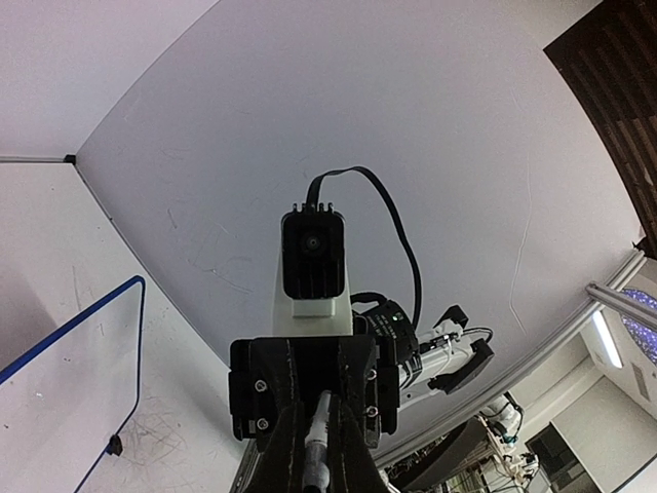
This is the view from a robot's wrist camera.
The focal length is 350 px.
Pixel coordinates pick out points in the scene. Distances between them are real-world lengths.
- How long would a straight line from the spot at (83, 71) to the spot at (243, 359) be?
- 632 millimetres.
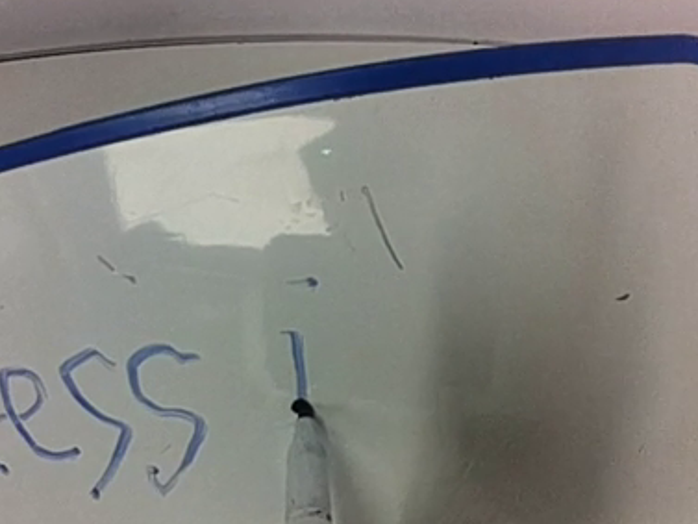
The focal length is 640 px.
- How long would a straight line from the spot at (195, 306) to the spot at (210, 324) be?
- 5 millimetres.
